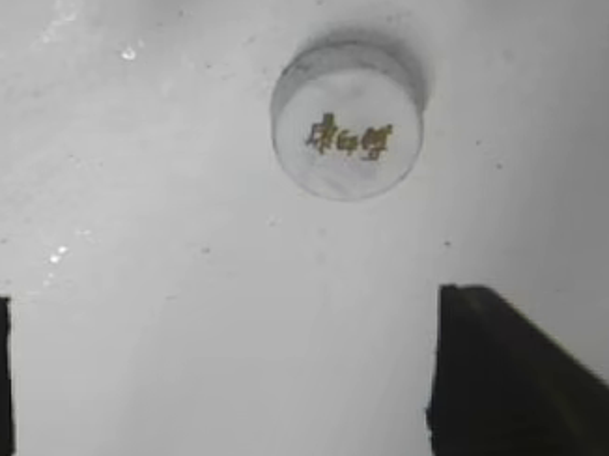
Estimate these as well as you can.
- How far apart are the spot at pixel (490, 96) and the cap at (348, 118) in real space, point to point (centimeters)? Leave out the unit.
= 3.1
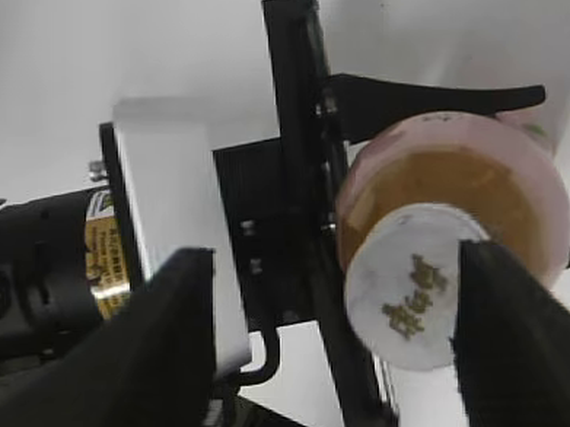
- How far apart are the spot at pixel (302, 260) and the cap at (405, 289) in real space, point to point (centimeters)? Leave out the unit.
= 9.1
